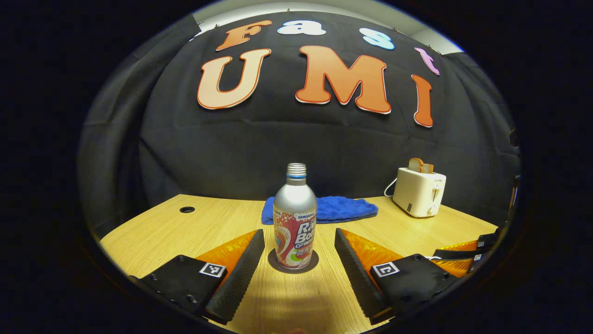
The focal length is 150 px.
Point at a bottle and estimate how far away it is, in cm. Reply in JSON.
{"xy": [295, 201], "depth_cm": 16.6}
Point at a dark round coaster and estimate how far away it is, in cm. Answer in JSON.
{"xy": [276, 266], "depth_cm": 19.4}
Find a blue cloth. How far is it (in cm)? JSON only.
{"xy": [340, 209], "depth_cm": 39.5}
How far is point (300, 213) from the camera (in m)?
0.165
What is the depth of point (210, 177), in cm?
49.1
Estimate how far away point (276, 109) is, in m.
0.441
